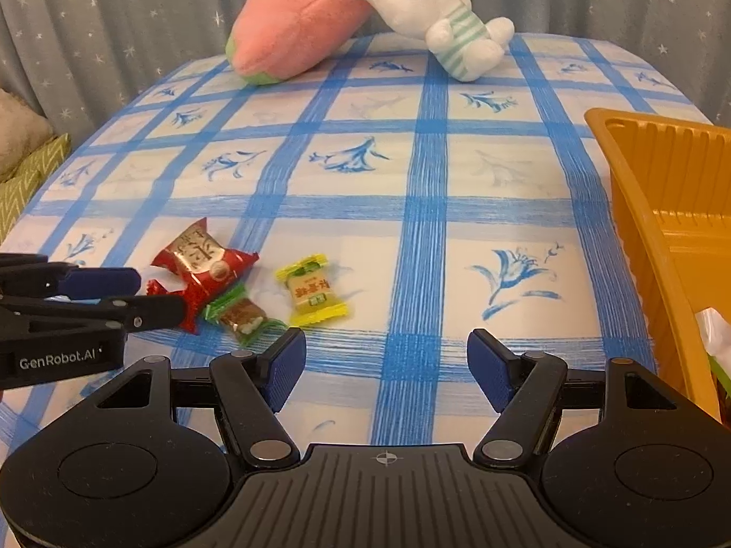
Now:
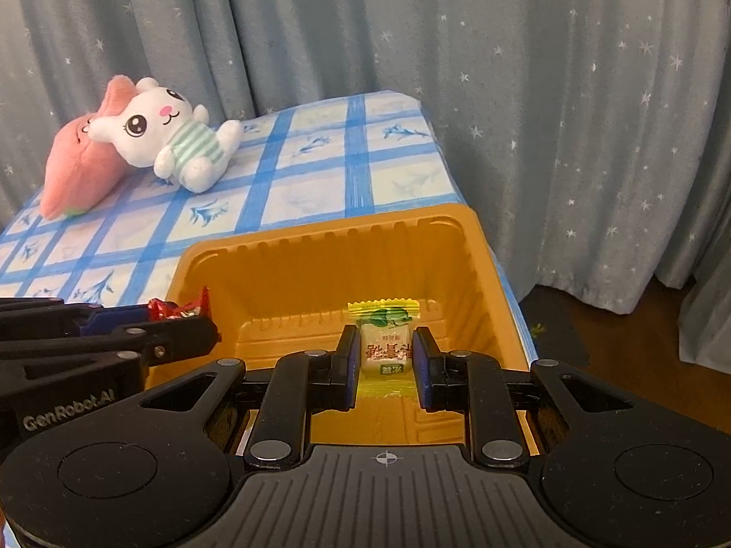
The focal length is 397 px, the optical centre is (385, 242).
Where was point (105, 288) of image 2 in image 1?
[369, 155]
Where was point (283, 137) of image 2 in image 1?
[528, 55]
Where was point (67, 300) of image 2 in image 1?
[294, 165]
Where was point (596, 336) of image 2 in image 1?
hidden
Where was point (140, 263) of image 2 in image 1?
[419, 134]
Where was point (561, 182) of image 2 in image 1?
hidden
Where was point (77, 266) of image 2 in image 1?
[296, 130]
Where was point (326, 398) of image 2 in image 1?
on the gripper
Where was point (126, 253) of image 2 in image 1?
[384, 123]
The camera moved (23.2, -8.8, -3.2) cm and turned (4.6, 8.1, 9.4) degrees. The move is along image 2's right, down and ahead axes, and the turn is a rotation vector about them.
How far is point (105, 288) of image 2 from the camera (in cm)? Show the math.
Same point in image 1: (369, 155)
Lens distortion: too large to triangulate
Depth by eye ≈ 34.4 cm
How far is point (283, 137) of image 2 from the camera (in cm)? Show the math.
Same point in image 1: (528, 55)
Lens distortion: too large to triangulate
Depth by eye ≈ 54.3 cm
